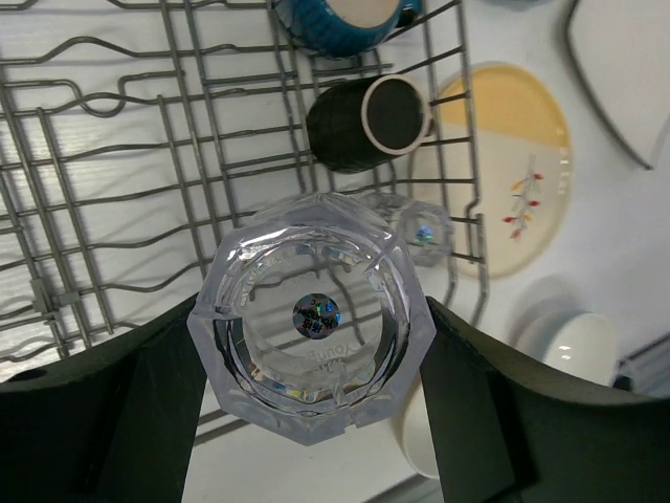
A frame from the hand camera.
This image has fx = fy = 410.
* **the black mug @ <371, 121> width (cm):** 5.4
